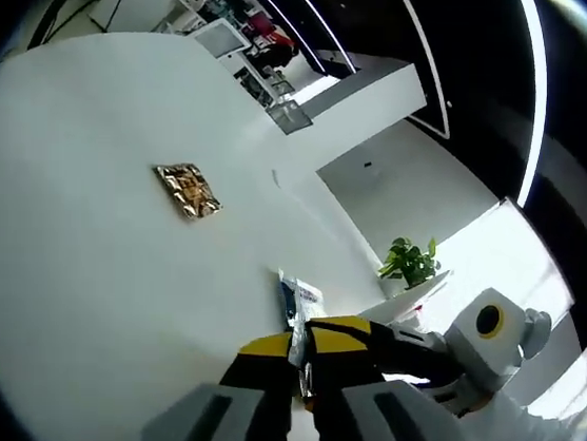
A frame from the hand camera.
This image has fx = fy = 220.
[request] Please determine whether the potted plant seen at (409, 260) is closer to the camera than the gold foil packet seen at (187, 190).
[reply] no
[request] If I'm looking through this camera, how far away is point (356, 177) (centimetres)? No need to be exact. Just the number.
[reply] 345
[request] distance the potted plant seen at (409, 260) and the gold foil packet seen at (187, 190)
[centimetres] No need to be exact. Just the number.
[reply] 105
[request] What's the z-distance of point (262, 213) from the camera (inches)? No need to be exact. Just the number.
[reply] 12
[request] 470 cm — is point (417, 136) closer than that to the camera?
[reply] yes
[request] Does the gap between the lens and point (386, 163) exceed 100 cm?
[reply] yes
